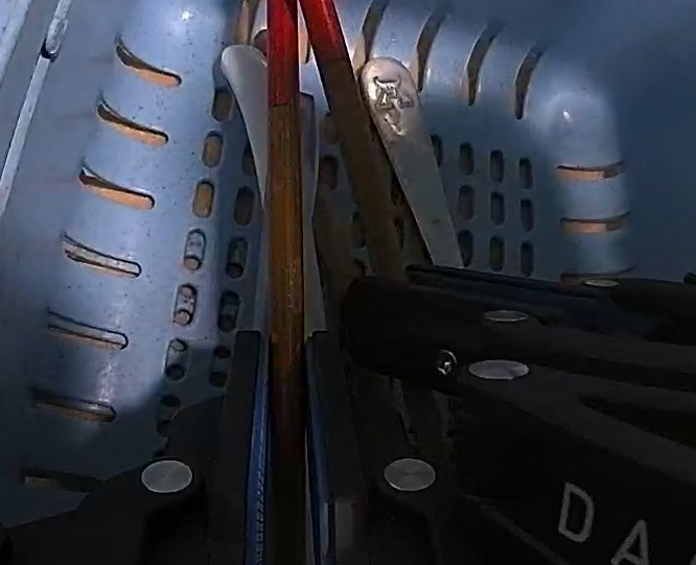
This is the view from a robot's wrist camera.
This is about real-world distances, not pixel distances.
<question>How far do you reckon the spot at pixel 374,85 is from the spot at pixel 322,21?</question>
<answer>Roughly 1.8 inches in a straight line.</answer>
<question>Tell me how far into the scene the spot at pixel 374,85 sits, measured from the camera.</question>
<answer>It's 7.0 inches away.</answer>
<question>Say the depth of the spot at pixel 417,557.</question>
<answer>2.9 inches from the camera.</answer>
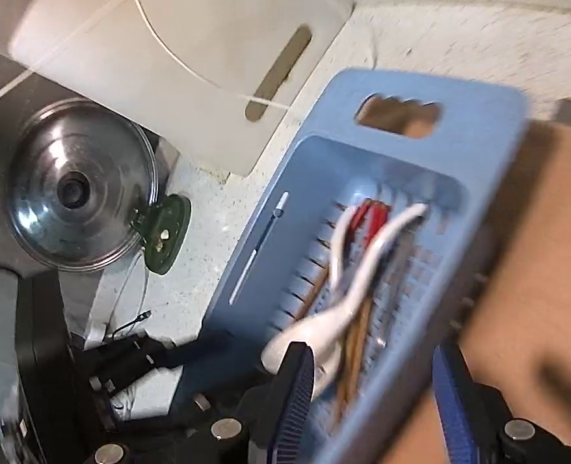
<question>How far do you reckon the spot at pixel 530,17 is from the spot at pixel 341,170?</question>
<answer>Roughly 8.9 inches in a straight line.</answer>
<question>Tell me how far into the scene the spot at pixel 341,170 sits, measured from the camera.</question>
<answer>It's 13.1 inches away.</answer>
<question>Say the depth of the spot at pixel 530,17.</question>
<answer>10.8 inches from the camera.</answer>
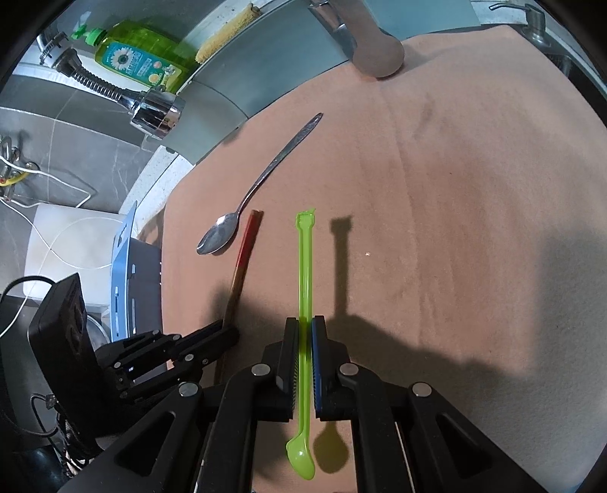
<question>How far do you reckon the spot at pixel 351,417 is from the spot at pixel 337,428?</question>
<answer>Roughly 3.2 inches in a straight line.</answer>
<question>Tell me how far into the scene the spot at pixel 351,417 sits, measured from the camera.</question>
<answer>It's 2.5 inches away.</answer>
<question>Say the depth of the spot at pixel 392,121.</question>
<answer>5.1 inches from the camera.</answer>
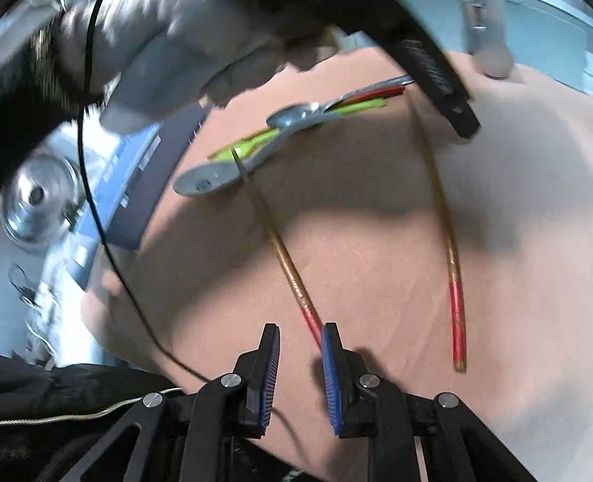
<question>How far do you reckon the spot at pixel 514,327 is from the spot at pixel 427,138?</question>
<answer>Roughly 6.0 inches in a straight line.</answer>
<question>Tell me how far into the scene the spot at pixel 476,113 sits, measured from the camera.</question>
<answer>It's 6.6 inches away.</answer>
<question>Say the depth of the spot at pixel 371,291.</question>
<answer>6.1 inches from the camera.</answer>
